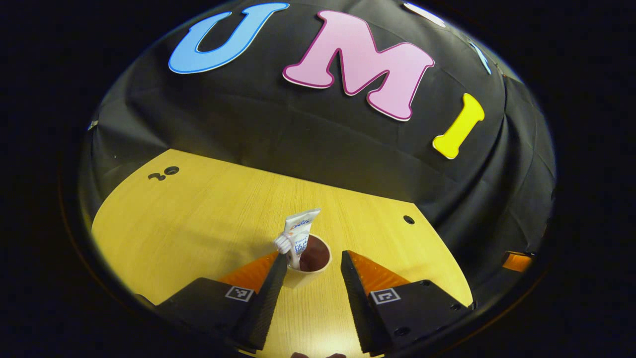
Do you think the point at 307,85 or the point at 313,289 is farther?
the point at 307,85

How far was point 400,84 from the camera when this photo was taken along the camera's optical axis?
0.302 metres

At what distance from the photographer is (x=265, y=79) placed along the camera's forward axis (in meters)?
0.293

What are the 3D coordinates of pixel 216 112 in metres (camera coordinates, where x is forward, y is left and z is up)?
(0.340, 0.283, 0.222)

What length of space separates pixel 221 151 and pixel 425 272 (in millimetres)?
736

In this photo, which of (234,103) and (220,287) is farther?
(234,103)

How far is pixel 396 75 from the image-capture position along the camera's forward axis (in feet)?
0.936

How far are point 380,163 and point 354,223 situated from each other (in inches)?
9.25

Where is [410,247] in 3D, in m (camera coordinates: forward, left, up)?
(0.371, -0.271, -0.217)

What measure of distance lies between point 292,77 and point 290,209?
37.1 centimetres

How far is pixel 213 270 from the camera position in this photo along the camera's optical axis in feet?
0.602

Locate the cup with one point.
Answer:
[309, 266]

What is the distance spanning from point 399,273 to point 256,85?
24.36 inches

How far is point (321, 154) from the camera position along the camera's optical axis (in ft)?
1.514

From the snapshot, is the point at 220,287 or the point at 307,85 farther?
the point at 307,85

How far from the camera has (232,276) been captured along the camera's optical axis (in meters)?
0.083

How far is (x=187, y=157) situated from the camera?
41.7 centimetres

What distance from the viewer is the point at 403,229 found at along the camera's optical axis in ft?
1.456
